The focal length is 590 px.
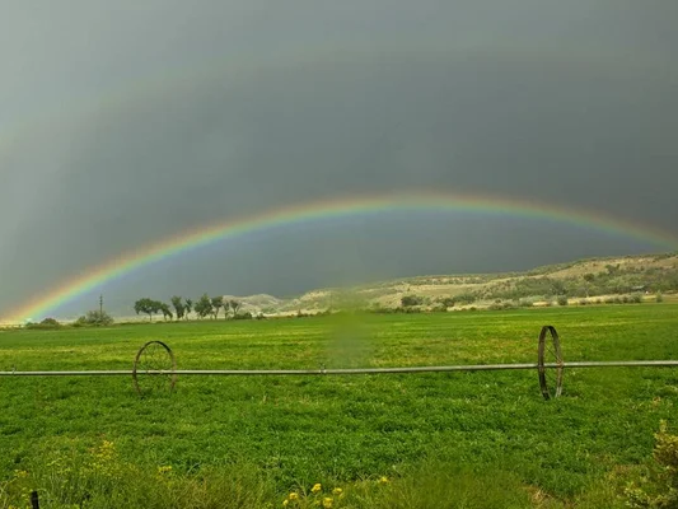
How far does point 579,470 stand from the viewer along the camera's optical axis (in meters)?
7.16

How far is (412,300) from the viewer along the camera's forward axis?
427 inches

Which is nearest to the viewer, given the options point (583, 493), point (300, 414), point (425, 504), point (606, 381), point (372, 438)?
point (425, 504)

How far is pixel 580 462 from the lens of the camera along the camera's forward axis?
24.3 ft

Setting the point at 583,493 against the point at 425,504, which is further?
the point at 583,493

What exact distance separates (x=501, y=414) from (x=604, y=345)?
16695mm

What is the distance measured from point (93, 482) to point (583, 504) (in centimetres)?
409

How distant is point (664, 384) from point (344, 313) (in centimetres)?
1010

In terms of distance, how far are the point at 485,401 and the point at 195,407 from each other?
6205mm

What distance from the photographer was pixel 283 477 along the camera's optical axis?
23.6ft

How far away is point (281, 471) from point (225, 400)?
22.0 feet

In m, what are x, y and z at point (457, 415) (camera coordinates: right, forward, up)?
(2.19, 10.87, -2.99)

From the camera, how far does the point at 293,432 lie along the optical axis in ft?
33.0

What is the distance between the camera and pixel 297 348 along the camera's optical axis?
1263 inches

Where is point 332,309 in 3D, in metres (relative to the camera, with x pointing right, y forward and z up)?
(-0.07, 6.98, -0.66)

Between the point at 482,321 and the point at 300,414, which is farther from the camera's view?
the point at 482,321

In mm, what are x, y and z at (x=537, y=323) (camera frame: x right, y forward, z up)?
(16441, 48483, -5765)

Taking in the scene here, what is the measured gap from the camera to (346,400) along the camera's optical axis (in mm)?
13076

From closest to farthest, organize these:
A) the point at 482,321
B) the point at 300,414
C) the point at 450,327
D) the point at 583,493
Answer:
the point at 583,493 → the point at 300,414 → the point at 450,327 → the point at 482,321

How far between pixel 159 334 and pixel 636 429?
188ft

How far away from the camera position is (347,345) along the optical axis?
23.3 ft

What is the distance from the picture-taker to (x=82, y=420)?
1222cm

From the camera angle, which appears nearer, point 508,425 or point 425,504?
point 425,504
